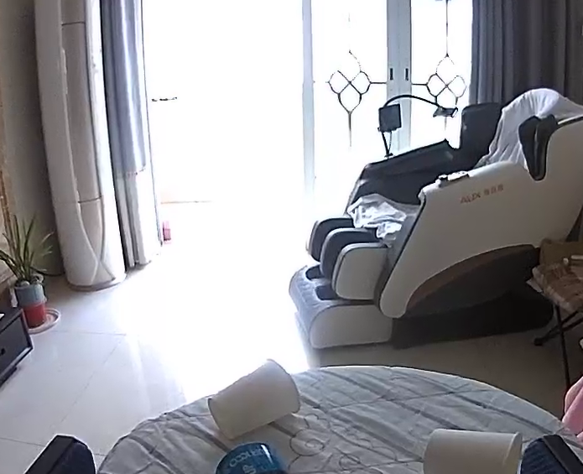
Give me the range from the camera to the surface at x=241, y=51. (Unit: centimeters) 327.3 cm.
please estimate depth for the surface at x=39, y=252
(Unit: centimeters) 261.1 cm.
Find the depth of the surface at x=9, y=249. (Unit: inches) 91.9 in.
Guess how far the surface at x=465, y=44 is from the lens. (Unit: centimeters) 278.4 cm.
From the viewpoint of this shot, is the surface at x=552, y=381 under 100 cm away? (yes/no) No.
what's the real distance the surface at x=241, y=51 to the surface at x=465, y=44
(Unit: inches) 56.4 in.
